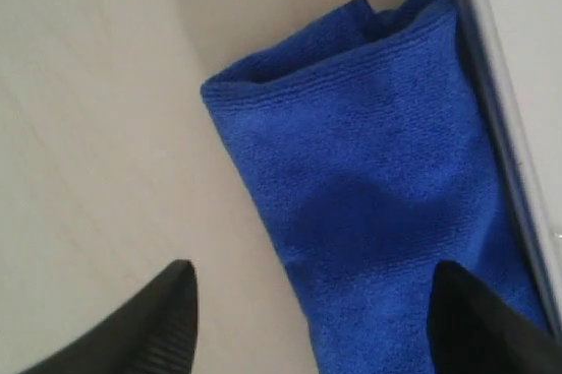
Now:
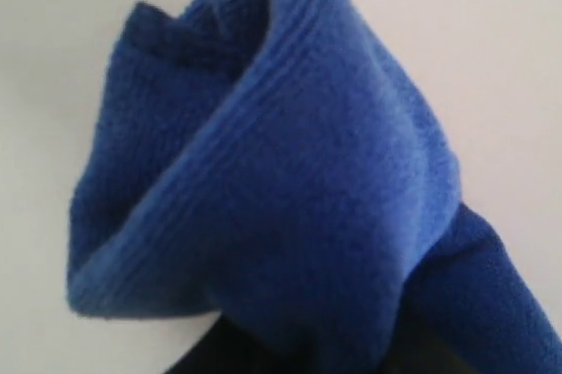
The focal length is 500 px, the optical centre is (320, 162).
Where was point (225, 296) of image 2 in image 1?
moved
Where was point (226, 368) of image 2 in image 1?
on the gripper
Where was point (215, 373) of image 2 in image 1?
on the gripper
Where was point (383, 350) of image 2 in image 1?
on the gripper
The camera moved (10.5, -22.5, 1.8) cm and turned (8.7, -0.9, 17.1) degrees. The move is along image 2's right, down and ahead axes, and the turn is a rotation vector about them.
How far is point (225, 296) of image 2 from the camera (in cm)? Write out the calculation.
Same point in image 1: it moved, so can't triangulate
Depth by eye ~ 7.3 cm
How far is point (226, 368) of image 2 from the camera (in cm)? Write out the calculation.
Same point in image 1: it moves with the camera, so can't triangulate
Depth by eye ~ 6.6 cm
